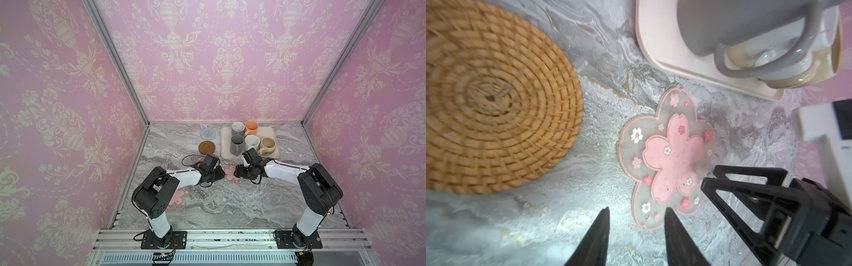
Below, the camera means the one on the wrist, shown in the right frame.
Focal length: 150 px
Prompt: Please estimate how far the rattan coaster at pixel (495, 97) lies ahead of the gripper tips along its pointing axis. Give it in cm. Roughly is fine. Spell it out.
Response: Three centimetres

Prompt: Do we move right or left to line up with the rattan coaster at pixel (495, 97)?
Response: Left

